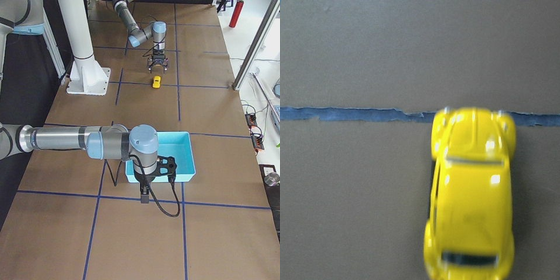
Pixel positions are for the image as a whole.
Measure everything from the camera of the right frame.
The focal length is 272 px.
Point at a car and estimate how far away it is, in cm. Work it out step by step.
Position in the image: (471, 193)
Endpoints: (430, 194), (511, 195)
Apparent size = √((511 - 430)² + (195 - 194)²) = 81 px
Actual size ≈ 4.0 cm
Depth = focal length · actual size / apparent size = 272 · 4.0 / 81 = 13.4 cm
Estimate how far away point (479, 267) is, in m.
0.13
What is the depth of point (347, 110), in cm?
17.9
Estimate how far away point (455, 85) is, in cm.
18.2
